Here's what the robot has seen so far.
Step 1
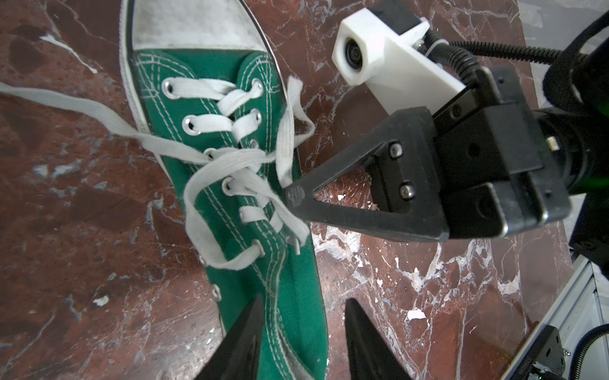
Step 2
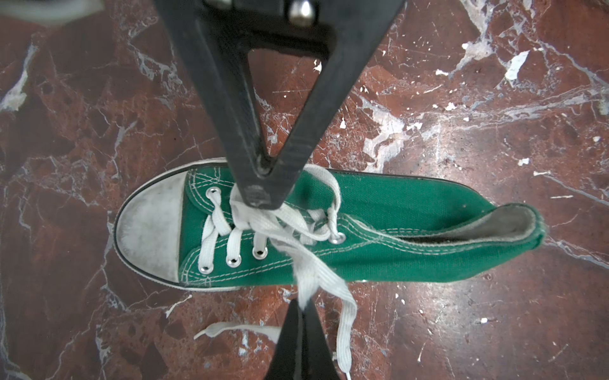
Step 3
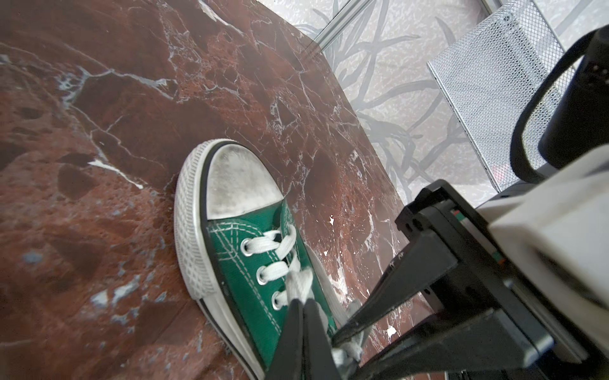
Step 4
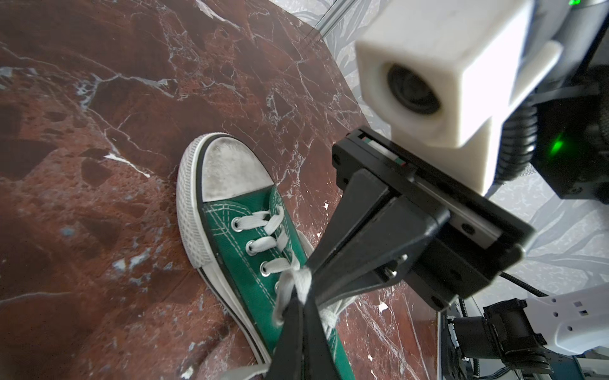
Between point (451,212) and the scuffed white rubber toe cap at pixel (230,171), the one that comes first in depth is point (451,212).
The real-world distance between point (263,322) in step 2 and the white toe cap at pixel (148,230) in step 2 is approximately 10.6 centimetres.
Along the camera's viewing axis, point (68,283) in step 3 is 9.5 centimetres out.
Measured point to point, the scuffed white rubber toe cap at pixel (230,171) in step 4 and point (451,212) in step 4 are 13.8 centimetres apart.
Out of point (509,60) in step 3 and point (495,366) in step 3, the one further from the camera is point (509,60) in step 3.
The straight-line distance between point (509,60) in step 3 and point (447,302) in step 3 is 63.5 centimetres.
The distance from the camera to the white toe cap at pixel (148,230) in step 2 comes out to 14.1 centimetres.
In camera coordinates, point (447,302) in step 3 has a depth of 13.7 centimetres.
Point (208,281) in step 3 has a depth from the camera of 11.7 centimetres.
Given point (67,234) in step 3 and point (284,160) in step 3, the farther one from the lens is point (284,160) in step 3.
